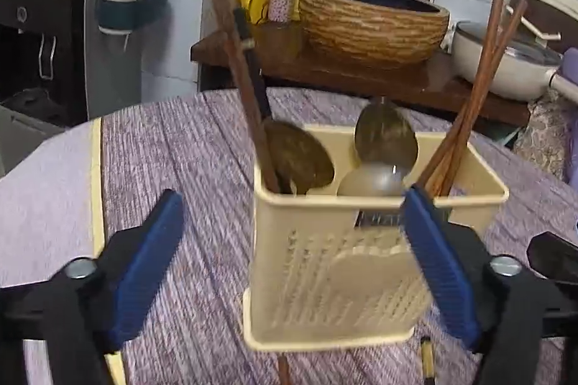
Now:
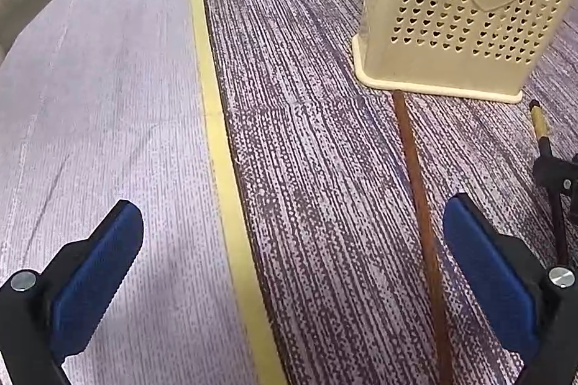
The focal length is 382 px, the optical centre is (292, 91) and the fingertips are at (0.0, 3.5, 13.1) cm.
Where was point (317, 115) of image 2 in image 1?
[206, 384]
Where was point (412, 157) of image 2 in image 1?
out of view
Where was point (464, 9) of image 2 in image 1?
[338, 300]
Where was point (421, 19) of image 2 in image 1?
[296, 311]
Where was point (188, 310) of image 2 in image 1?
out of view
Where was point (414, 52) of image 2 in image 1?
[294, 329]
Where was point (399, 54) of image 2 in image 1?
[281, 331]
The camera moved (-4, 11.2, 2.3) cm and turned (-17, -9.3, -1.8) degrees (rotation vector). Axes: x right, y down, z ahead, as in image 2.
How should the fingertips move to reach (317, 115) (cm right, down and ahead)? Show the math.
Match in image 1: (206, 384)
Lens distortion: too large to triangulate
Depth by eye ≈ 22.2 cm
Right of the camera = (x − centre x) × depth / focal length = (317 − 292) × 22.2 / 382 = 1.5 cm
Down from the camera = (y − centre y) × depth / focal length = (115 − 91) × 22.2 / 382 = 1.4 cm
From the fingertips = (right, down, depth) − fingertips = (1.5, 1.4, 22.2) − (0.0, 3.5, 13.1) = (1.5, -2.1, 9.1) cm
Between the fingers? no
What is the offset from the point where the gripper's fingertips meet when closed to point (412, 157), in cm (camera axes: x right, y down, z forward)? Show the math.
Match in image 1: out of view, so can't triangulate
Depth by eye ≈ 20.1 cm
Right of the camera ≈ 6.6 cm
Down from the camera ≈ 3.6 cm
From the fingertips = (right, down, depth) − fingertips = (6.6, 3.6, 20.1) − (0.0, 3.5, 13.1) = (6.6, 0.1, 7.0) cm
Between the fingers? no
